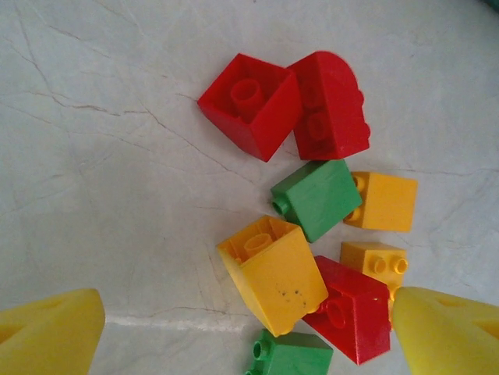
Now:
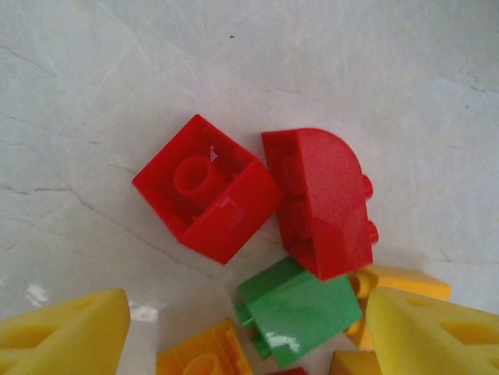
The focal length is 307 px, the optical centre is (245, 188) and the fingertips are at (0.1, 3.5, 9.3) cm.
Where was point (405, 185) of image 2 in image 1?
[378, 113]
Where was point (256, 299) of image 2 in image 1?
[293, 185]
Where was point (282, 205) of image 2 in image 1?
[301, 121]
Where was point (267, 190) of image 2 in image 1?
[295, 101]
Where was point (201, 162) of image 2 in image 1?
[250, 81]
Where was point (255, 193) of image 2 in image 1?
[289, 101]
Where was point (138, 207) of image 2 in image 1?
[198, 126]
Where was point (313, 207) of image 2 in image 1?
[330, 108]
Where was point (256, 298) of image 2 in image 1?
[292, 185]
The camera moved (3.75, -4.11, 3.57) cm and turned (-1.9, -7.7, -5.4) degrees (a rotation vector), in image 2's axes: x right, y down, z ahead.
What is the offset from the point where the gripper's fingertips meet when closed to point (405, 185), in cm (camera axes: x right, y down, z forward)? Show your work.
Match in image 1: (378, 113)
Lens distortion: small
With the camera's turn undone = (378, 113) rotated by (1.9, 7.7, 5.4) degrees = (439, 112)
Disparity in y = 112 - 185 = -73 px
Pixels from centre = 112 - 188 = -76 px
Depth = (focal length * move down - pixels from centre * move ahead) / disparity = (307 * (-4.11) - (-76) * 3.57) / (-73) = (-1261.77 - (-271.32)) / (-73) = -990.45 / (-73) = 13.6 cm
Right of the camera = (x - centre x) * depth / focal length = (405 - 245) * 13.6 / 307 = 7.1 cm
Down from the camera = (y - centre y) * depth / focal length = (185 - 188) * 13.6 / 307 = -0.1 cm
Offset = (right, down, depth) - fingertips = (7.1, -0.1, 13.6) - (0.1, 3.5, 9.3) = (7.0, -3.6, 4.3) cm
Would closing now pinch that exact spot? no
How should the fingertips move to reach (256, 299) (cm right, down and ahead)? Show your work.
Match in image 1: (293, 185)
Lens distortion: small
With the camera's turn undone = (293, 185) rotated by (1.9, 7.7, 5.4) degrees = (337, 181)
Disparity in y = 181 - 299 = -118 px
Pixels from centre = 181 - 188 = -7 px
Depth = (focal length * move down - pixels from centre * move ahead) / disparity = (307 * (-4.11) - (-7) * 3.57) / (-118) = (-1261.77 - (-24.99)) / (-118) = -1236.78 / (-118) = 10.5 cm
Right of the camera = (x - centre x) * depth / focal length = (256 - 245) * 10.5 / 307 = 0.4 cm
Down from the camera = (y - centre y) * depth / focal length = (299 - 188) * 10.5 / 307 = 3.8 cm
Offset = (right, down, depth) - fingertips = (0.4, 3.8, 10.5) - (0.1, 3.5, 9.3) = (0.3, 0.3, 1.2) cm
Would closing now pinch that exact spot? maybe
